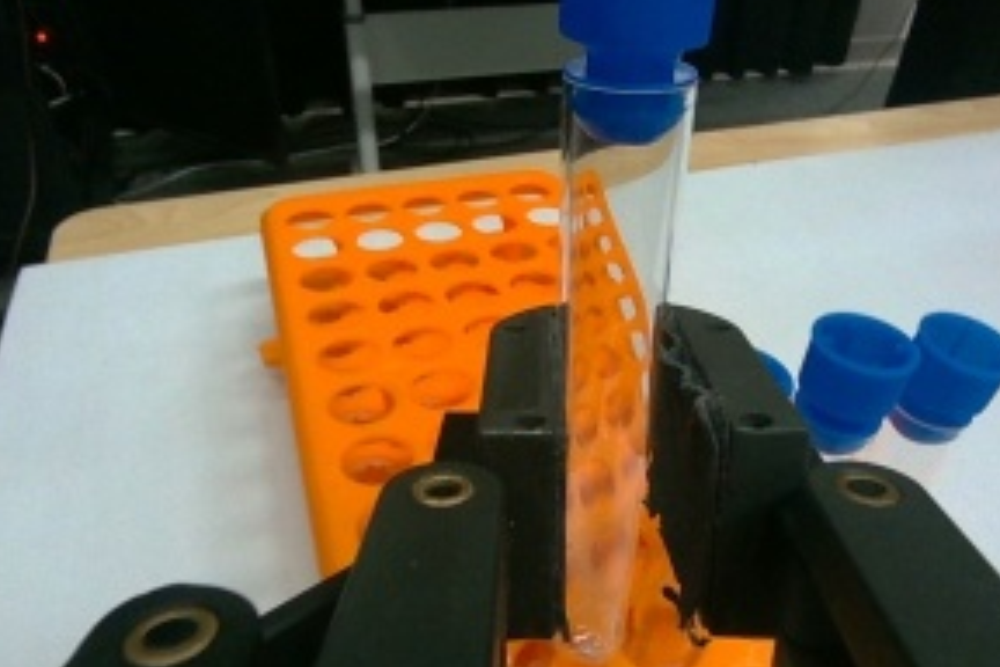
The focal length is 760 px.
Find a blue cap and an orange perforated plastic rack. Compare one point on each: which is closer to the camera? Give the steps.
Blue cap: at (862, 356), depth ≈ 12.0 cm
Orange perforated plastic rack: at (411, 262), depth ≈ 27.0 cm
Comparison: 12.0 < 27.0
Closer: blue cap
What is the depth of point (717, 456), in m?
0.07
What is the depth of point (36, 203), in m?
1.24
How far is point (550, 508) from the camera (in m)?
0.08
